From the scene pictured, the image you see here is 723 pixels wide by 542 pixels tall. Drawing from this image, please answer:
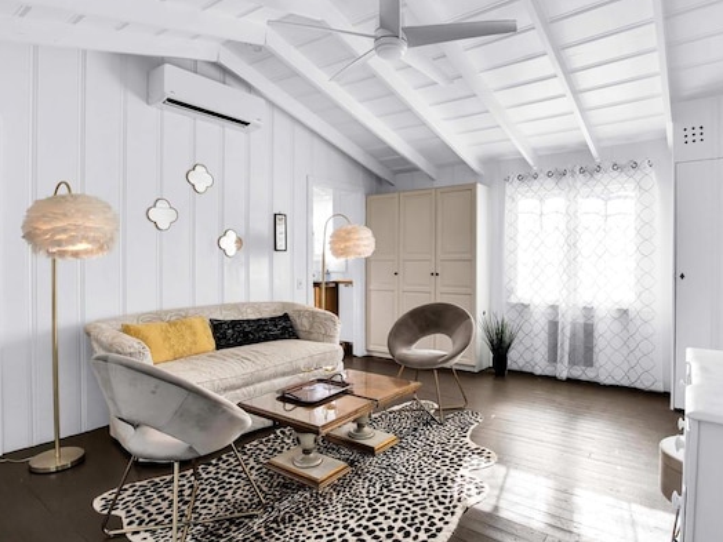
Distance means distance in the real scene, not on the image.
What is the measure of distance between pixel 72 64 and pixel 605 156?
4921 millimetres

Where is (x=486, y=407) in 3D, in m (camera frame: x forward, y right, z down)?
(3.93, 1.09, 1.19)

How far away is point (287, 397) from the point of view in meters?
2.71

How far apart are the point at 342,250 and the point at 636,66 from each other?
2.92 m

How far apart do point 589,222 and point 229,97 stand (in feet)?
12.5

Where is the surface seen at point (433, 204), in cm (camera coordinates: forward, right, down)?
(546, 88, -80)

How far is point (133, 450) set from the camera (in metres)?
2.06

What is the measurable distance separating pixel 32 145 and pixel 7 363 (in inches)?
59.0

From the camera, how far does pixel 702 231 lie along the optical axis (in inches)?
147

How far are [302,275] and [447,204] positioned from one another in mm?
1893

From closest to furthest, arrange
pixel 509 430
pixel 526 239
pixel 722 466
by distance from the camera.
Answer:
pixel 722 466 < pixel 509 430 < pixel 526 239

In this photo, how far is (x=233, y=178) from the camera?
449cm

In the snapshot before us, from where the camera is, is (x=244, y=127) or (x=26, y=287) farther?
(x=244, y=127)

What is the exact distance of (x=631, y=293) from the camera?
4.56 meters

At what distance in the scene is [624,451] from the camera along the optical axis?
9.89 feet

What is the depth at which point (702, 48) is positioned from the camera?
3.15m

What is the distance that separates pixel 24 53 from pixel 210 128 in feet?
4.73

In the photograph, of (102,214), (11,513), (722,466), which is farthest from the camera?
(102,214)

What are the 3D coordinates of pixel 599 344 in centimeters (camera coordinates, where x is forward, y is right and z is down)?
(475, 253, 78)

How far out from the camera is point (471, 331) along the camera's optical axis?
3840 millimetres

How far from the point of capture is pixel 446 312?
4286mm

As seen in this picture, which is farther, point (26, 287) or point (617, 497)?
point (26, 287)

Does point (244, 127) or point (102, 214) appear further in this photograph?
point (244, 127)
